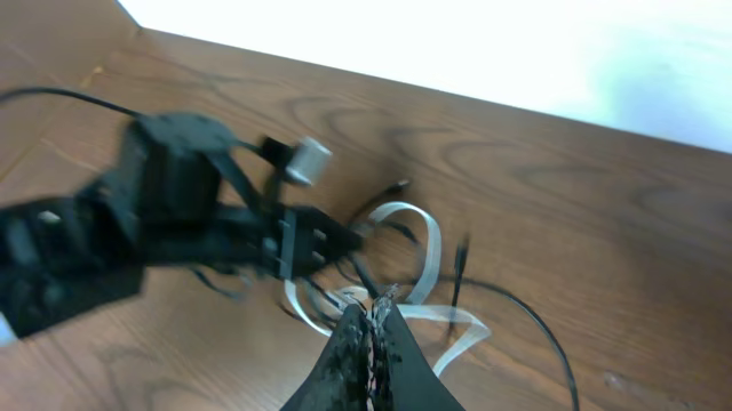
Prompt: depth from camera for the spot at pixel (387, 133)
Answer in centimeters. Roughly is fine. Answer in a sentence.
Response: Measured from the camera, the spot at pixel (387, 133) is 58 centimeters away.

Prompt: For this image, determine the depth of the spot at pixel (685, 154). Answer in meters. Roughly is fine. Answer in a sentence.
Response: The distance between the lens and the spot at pixel (685, 154) is 0.46 meters.

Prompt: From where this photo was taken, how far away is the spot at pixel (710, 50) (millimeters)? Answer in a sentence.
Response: Along the camera's viewing axis, the spot at pixel (710, 50) is 359 millimeters out.

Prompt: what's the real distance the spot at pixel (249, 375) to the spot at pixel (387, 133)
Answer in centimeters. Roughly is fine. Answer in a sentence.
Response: The direct distance between the spot at pixel (249, 375) and the spot at pixel (387, 133) works out to 39 centimeters.

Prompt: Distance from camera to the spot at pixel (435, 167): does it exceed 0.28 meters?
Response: yes

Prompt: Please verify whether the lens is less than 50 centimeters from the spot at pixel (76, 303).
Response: yes

